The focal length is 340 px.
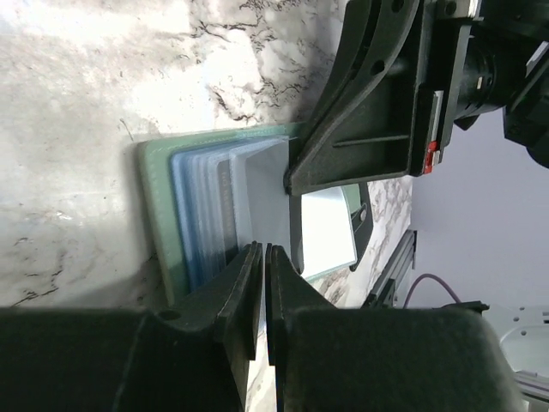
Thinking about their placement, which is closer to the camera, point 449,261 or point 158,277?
point 158,277

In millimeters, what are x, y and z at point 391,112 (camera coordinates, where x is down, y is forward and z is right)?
(-59, 200, 68)

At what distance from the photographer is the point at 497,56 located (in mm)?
222

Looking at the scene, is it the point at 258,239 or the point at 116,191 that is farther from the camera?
the point at 258,239

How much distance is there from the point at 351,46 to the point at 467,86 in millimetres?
79

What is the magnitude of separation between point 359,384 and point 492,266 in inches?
30.70

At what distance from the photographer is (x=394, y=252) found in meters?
0.58

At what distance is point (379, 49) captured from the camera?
0.18m

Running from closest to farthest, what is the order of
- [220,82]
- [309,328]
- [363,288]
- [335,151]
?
[309,328] < [220,82] < [335,151] < [363,288]

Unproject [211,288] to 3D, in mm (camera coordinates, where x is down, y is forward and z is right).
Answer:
(22, 93, -18)

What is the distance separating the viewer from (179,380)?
0.175 ft

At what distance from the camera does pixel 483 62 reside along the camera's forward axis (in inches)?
8.41

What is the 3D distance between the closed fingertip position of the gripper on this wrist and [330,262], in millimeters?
90

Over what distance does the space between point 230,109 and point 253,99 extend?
0.069ft

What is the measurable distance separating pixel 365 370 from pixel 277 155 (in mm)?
145

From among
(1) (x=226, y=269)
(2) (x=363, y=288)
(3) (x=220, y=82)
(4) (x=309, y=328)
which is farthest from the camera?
(2) (x=363, y=288)

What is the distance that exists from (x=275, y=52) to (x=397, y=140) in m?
0.09

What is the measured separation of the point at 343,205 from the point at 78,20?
0.596ft

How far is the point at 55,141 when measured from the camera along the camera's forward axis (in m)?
0.09

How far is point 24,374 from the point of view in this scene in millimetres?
30

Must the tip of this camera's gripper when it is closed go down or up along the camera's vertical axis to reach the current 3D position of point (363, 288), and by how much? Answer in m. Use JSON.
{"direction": "down", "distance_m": 0.078}

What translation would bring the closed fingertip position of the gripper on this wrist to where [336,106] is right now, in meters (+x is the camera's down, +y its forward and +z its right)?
(-0.076, 0.035, 0.039)

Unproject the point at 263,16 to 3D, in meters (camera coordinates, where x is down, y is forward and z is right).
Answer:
(-0.101, 0.174, -0.007)

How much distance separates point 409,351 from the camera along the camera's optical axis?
31 mm

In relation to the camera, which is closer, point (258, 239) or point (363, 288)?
point (258, 239)

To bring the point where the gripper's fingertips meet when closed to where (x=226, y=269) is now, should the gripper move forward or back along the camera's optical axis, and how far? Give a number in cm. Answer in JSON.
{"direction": "back", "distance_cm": 3.8}

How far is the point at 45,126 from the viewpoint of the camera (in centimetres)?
9.1
